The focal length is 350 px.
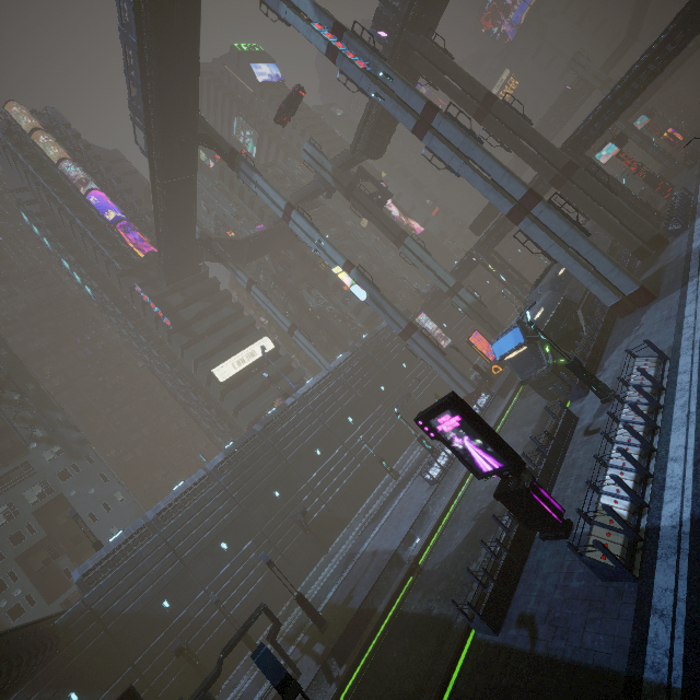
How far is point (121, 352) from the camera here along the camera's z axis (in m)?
73.7

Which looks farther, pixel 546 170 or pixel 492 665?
pixel 546 170

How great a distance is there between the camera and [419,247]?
1652 inches

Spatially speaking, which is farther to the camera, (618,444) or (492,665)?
(618,444)

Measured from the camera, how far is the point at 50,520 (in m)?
41.4

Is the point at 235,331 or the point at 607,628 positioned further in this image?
the point at 235,331

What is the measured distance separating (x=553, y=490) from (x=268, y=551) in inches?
1055

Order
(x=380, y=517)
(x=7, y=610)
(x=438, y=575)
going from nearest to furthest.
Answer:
(x=438, y=575), (x=380, y=517), (x=7, y=610)

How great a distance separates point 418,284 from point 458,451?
226 ft

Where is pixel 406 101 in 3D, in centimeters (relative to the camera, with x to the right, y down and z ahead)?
(390, -1722, 2422)

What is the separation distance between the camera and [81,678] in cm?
2414

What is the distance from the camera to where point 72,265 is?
5619cm

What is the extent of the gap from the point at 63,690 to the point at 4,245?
8776 cm

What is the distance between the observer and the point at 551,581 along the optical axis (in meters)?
10.8

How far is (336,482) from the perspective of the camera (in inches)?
1458

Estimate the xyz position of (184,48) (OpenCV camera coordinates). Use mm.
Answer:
(-14765, -26850, 31188)

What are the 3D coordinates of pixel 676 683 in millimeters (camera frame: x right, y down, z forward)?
(6278, 6404, 6730)

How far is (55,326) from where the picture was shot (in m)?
71.3

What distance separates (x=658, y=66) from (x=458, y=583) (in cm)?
4101

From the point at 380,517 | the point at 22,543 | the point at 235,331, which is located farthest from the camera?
the point at 235,331

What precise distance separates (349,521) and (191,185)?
43044mm

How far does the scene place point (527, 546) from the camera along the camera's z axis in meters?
12.7

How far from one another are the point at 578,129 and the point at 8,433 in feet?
240
